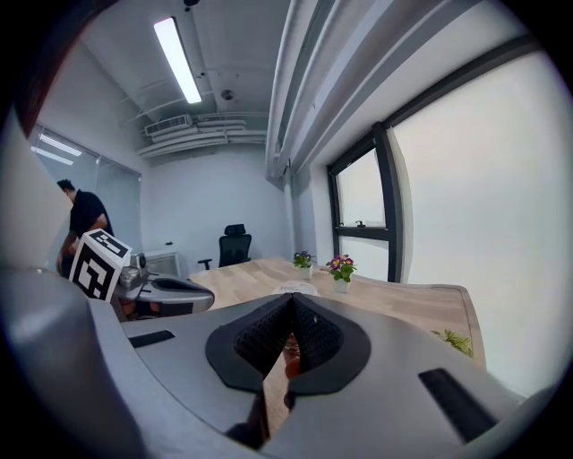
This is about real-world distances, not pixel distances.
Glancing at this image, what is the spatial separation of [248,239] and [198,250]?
4.093ft

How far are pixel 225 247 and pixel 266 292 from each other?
1660 millimetres

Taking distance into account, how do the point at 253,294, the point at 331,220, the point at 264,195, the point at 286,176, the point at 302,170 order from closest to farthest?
the point at 253,294 < the point at 331,220 < the point at 302,170 < the point at 286,176 < the point at 264,195

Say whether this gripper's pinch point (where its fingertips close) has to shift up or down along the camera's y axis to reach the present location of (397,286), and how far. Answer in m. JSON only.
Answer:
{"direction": "down", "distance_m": 0.199}

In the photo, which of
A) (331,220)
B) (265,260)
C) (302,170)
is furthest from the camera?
(302,170)

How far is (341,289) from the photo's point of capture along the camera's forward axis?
508mm

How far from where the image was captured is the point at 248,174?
2546 millimetres

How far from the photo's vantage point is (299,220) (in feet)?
7.994

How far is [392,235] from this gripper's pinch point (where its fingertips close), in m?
1.073

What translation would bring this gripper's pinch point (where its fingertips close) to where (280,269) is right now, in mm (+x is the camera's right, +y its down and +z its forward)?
(-77, 233, 804)

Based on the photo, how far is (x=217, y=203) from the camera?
2411mm

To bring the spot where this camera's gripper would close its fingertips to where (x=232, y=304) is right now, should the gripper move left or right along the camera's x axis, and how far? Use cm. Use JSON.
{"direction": "left", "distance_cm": 23.9}

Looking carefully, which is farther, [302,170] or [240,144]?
[240,144]

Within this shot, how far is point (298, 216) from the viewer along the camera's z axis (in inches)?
96.23

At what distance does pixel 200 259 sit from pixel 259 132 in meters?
2.664

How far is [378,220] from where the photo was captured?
1108 millimetres

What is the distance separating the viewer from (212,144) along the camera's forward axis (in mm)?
2164

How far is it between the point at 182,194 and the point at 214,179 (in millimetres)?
736

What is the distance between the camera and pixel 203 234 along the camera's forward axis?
2.346 m

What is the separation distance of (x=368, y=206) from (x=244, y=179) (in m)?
2.280

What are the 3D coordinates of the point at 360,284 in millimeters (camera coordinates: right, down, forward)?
(311, 260, 558)

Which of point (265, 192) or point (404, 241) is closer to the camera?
point (404, 241)

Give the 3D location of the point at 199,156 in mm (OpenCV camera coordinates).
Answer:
(-1962, -1504, 2307)

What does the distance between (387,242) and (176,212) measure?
11.050 ft

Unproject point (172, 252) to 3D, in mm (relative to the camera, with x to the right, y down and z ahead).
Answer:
(-2388, 480, 2137)

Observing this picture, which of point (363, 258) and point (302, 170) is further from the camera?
point (302, 170)

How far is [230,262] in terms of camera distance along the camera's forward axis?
187.1cm
